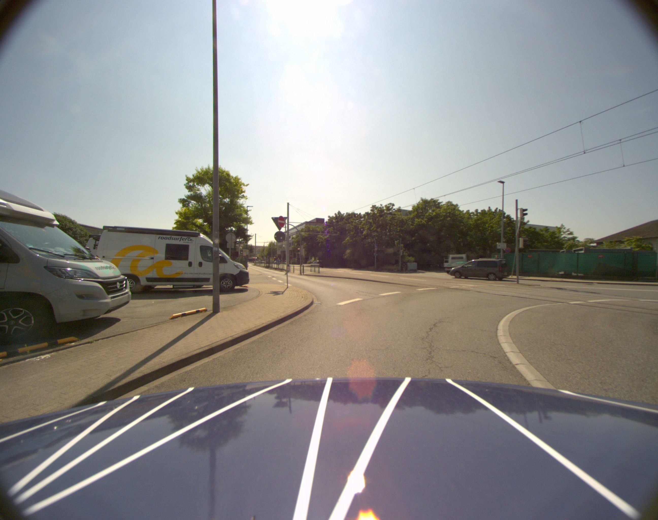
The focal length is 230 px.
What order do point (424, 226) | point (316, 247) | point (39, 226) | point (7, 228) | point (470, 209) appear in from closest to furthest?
point (7, 228) < point (39, 226) < point (424, 226) < point (470, 209) < point (316, 247)

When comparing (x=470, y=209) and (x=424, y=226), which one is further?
(x=470, y=209)

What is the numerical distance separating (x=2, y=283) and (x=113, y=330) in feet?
5.96

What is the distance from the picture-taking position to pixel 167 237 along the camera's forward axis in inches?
367

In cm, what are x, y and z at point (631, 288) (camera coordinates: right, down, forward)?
(1917, 165, 1473)

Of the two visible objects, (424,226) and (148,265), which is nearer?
(148,265)

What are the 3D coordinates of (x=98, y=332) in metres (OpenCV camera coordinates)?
(-4.69, 1.42, 4.68)

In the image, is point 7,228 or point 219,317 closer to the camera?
point 7,228

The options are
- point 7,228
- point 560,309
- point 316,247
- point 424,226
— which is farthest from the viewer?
point 316,247

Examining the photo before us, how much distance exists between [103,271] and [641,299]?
64.5 ft

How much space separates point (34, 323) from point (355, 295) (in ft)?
31.9

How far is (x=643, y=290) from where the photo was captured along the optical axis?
13752 millimetres

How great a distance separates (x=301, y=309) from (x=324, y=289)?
6.42 m

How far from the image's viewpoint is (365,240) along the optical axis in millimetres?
40606

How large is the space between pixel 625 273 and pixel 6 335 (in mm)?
30478

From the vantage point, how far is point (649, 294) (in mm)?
12000

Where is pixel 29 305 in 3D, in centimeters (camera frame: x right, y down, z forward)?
(-466, 66, 358)

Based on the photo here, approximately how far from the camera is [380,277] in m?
21.9

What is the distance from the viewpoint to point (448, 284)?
15887 mm

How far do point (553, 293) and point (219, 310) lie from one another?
15.6 m

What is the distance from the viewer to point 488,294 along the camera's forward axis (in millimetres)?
11658

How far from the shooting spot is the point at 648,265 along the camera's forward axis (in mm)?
16907

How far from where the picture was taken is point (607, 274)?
59.2 feet
